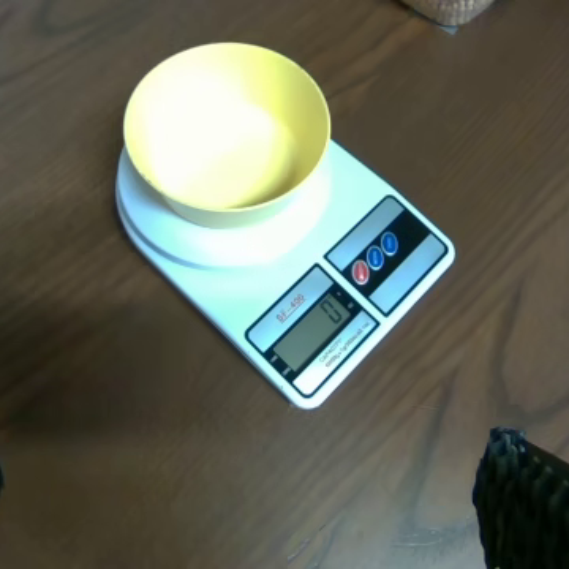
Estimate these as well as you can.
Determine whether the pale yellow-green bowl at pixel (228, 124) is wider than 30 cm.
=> No
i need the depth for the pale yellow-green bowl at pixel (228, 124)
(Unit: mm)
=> In this image, the depth of the pale yellow-green bowl at pixel (228, 124) is roughly 333 mm.
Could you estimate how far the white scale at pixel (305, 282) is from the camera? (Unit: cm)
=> Relative to the camera, the white scale at pixel (305, 282) sits at a depth of 32 cm.
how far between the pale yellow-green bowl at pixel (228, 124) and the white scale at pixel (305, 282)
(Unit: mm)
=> The 3D distance between the pale yellow-green bowl at pixel (228, 124) and the white scale at pixel (305, 282) comes to 114 mm.
